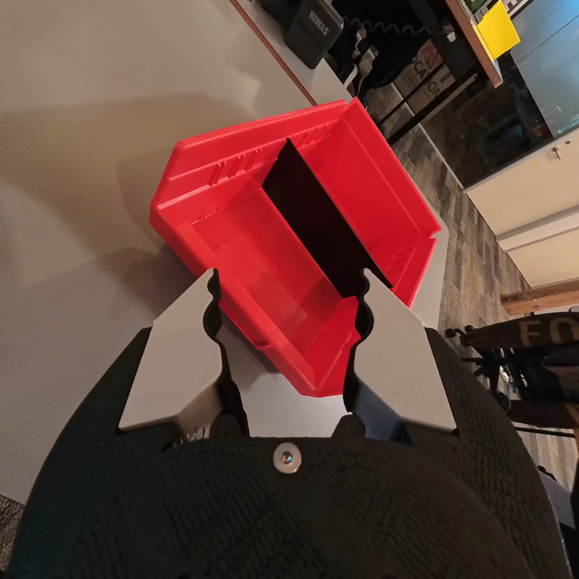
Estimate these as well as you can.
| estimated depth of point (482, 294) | 270 cm |
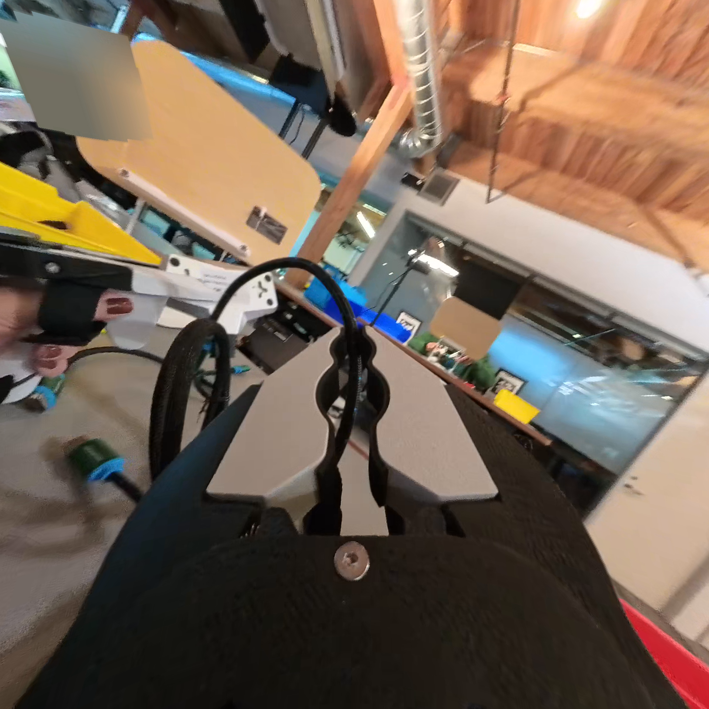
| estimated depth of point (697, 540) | 290 cm |
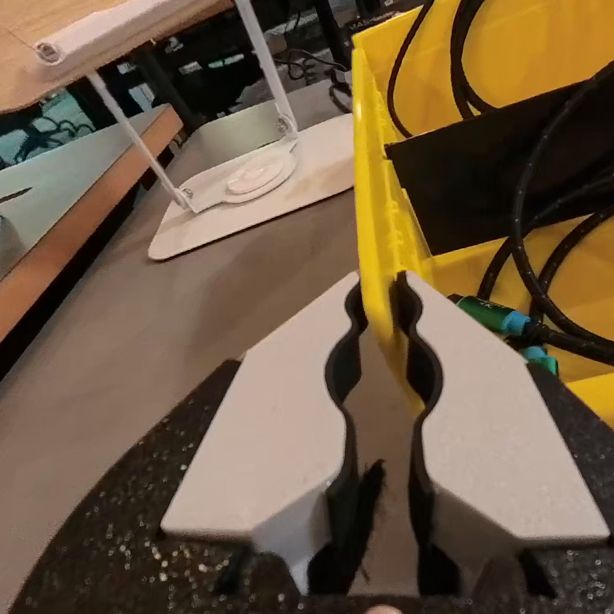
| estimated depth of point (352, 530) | 18 cm |
